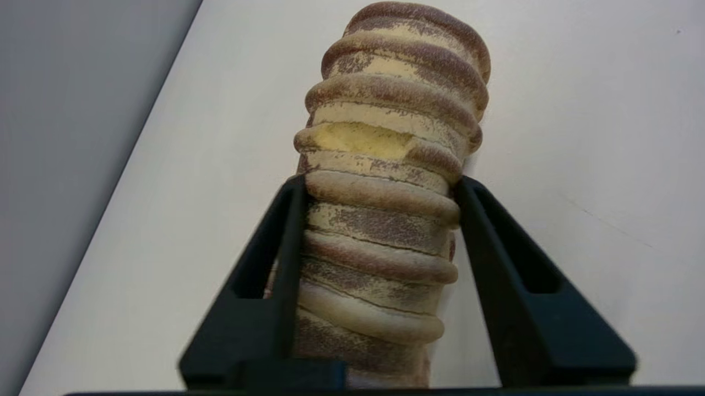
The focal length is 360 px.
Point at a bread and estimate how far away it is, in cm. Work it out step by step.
Position in the image: (388, 139)
Endpoints: (306, 181), (458, 208)
Size in the image = √((458 − 306)² + (208 − 181)²) = 154 px
Actual size ≈ 4.9 cm
Distance from the camera = focal length × actual size / size in the image = 360 × 4.9 / 154 = 11.5 cm
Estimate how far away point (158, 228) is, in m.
0.179
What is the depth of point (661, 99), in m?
0.141
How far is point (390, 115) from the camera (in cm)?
11.2
